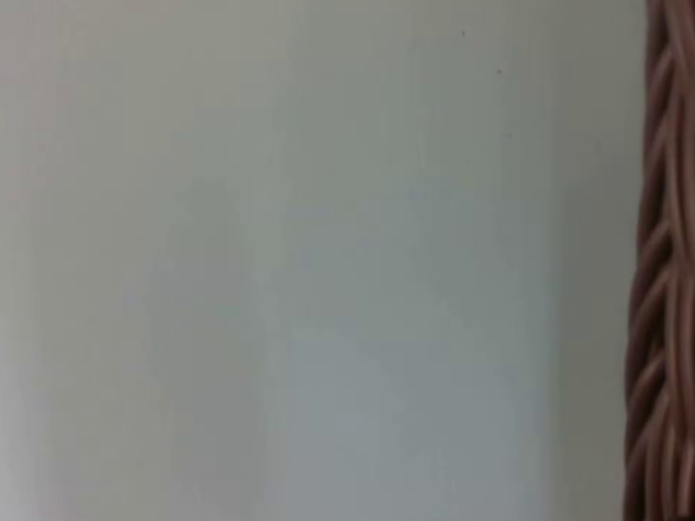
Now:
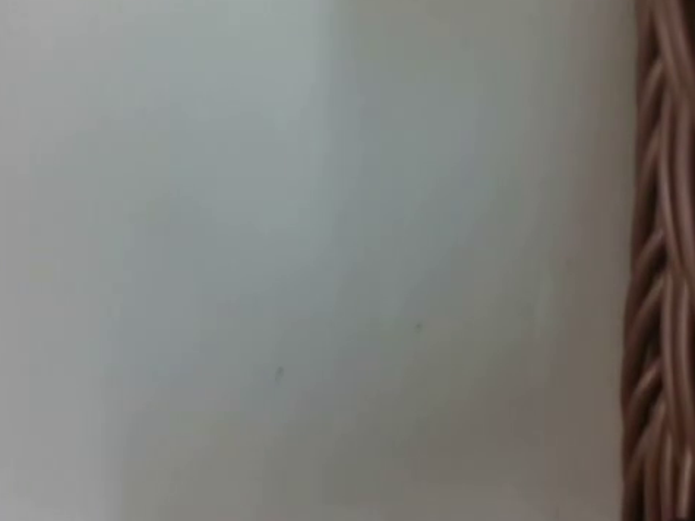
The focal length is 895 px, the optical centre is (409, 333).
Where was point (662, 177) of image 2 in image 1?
moved
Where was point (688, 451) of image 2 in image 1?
moved
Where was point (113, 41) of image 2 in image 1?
out of view
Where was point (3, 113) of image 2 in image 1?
out of view
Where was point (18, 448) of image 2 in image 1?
out of view
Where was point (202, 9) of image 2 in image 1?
out of view
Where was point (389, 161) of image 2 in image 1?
out of view
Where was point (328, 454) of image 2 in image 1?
out of view
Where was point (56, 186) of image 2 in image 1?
out of view
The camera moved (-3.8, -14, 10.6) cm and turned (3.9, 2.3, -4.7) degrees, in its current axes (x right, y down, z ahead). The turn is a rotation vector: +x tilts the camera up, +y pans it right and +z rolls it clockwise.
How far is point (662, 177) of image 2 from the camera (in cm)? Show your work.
In image 1: it moved, so can't triangulate
Depth: about 11.8 cm
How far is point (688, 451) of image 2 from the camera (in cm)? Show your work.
In image 1: it moved, so can't triangulate
Depth: about 12.1 cm
